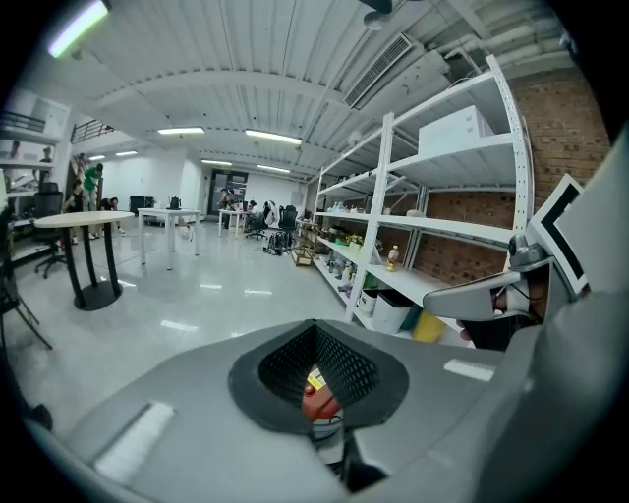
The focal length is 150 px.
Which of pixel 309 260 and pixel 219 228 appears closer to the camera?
pixel 309 260

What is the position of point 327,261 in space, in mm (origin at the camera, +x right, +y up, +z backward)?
(212, -222, -2410)

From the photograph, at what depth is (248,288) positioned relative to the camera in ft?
5.197

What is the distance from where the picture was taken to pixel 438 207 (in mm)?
1157

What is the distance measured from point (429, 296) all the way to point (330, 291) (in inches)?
72.96

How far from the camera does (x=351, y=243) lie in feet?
6.508

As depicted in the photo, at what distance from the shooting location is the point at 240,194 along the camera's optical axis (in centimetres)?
542.5

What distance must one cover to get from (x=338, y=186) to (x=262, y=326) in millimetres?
1897

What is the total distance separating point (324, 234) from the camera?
7.737 feet

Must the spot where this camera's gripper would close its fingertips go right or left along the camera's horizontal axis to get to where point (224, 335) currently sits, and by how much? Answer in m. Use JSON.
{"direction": "left", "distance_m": 0.654}

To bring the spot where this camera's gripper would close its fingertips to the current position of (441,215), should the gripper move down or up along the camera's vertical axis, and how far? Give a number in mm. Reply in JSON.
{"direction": "up", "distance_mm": 361}

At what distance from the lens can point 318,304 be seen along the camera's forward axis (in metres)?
1.570

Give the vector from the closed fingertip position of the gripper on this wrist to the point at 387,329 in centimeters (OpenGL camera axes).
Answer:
(49.1, -50.6, -77.4)

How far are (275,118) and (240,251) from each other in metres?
2.877

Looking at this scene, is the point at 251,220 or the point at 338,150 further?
the point at 251,220

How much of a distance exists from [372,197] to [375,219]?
27.8 cm

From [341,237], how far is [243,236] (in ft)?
11.125

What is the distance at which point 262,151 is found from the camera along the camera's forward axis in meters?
4.167

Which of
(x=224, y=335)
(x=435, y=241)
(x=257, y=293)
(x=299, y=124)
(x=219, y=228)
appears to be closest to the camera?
(x=224, y=335)

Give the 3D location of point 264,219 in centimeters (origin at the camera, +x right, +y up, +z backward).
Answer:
(-144.5, 83.4, -413.8)

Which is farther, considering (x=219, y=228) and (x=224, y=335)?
(x=219, y=228)

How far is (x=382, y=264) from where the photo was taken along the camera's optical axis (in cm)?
128.1

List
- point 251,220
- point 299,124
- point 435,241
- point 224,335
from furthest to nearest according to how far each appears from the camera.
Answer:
1. point 251,220
2. point 299,124
3. point 435,241
4. point 224,335

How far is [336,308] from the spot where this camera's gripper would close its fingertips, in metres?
1.551

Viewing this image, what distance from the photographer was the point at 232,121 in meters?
2.455

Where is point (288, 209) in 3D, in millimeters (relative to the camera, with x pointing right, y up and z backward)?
(-911, 1337, -5003)

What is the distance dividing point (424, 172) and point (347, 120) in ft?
7.784
